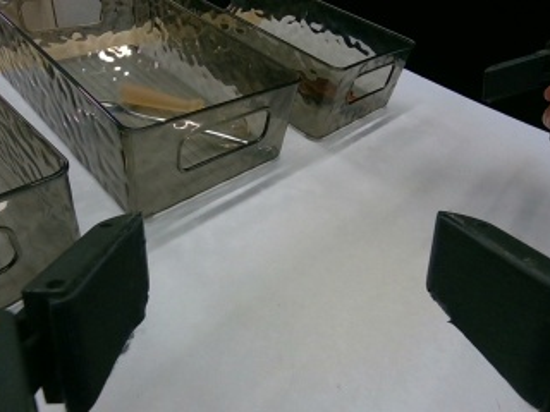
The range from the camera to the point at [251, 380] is 19.5 centimetres.
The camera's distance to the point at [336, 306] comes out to 23.9 centimetres.
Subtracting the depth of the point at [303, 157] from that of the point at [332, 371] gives -14.2 centimetres.
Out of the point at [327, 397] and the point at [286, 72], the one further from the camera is the point at [286, 72].
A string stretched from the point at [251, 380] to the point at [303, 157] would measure 21.0 centimetres.
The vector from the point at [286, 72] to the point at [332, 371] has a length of 22.0 centimetres.
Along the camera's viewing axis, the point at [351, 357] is 21.6 centimetres out.
